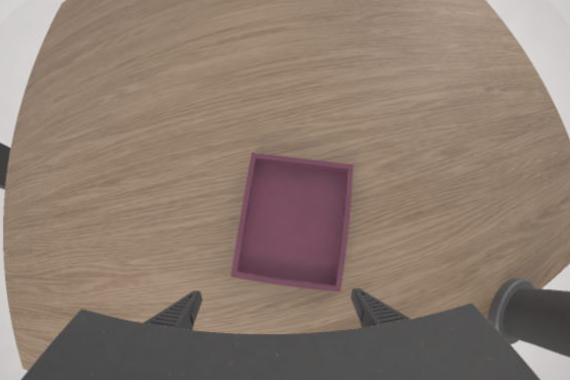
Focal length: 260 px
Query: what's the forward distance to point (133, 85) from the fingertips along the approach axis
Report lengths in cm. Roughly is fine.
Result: about 26 cm
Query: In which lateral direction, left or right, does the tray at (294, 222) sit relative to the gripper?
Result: right
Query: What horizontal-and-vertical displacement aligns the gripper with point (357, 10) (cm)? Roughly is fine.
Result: right: 14 cm, up: 28 cm
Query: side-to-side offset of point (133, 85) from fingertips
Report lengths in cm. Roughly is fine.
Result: left: 22 cm
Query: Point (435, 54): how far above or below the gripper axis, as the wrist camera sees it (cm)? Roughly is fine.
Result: up: 21 cm
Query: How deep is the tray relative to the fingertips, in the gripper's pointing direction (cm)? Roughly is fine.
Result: about 14 cm
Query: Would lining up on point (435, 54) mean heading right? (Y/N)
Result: Y
